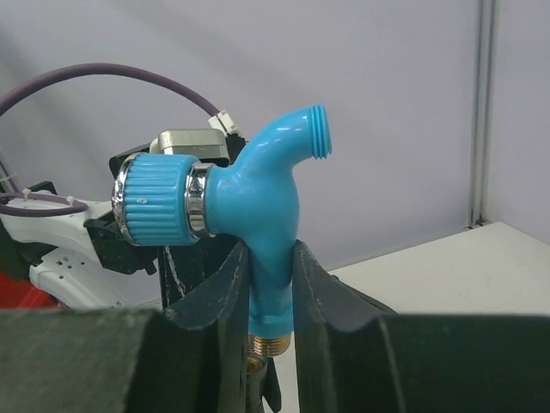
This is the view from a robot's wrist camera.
Find the real distance, not the image one, between the surface at x=160, y=225 and the surface at x=351, y=265. Say it as you would aloud.
Answer: seventy-nine centimetres
Find the real distance, not the image one, between the surface at x=184, y=236 and the surface at x=387, y=224. Say it as you would aloud.
Answer: eighty centimetres
Find the real distance, not the image one, between the surface at x=102, y=124 and the surface at x=248, y=109. Say it as you would aloud.
Answer: twenty-eight centimetres
